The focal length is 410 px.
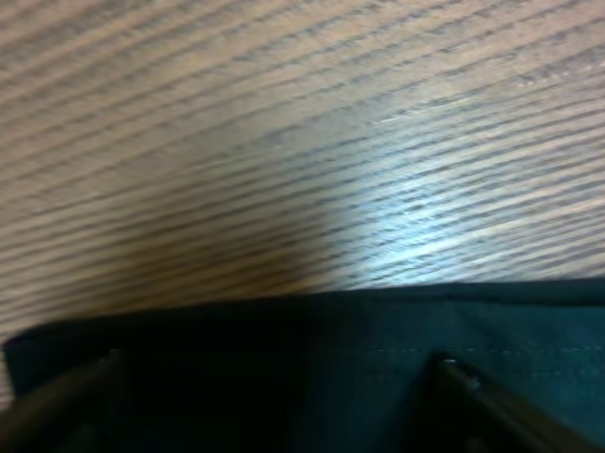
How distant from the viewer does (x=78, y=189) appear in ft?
0.360

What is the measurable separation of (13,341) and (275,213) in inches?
3.06

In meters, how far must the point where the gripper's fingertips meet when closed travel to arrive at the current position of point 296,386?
0.011

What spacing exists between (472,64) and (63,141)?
0.113 meters

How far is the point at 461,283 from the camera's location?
0.106 m

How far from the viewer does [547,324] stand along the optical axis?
0.334ft

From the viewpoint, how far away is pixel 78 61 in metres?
0.113

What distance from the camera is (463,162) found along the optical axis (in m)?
0.108

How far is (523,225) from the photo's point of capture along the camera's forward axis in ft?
0.350

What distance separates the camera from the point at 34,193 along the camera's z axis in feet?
0.360

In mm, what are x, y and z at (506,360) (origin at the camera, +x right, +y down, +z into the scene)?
(50, 33, 102)

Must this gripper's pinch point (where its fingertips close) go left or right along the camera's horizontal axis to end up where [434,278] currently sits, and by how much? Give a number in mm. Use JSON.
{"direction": "right", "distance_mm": 39}

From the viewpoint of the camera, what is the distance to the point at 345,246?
10.7cm

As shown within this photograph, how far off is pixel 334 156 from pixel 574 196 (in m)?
0.062

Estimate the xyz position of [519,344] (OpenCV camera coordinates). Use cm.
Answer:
(5.3, 2.9, 10.2)

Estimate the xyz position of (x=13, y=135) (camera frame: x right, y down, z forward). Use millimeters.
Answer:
(-82, -26, 111)

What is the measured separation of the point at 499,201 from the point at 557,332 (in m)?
0.035

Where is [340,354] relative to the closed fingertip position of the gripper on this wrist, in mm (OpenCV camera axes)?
(15, -2, 7)

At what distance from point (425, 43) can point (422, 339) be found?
78mm

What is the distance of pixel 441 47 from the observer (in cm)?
11.1

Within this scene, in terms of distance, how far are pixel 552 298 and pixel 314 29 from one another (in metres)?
0.093
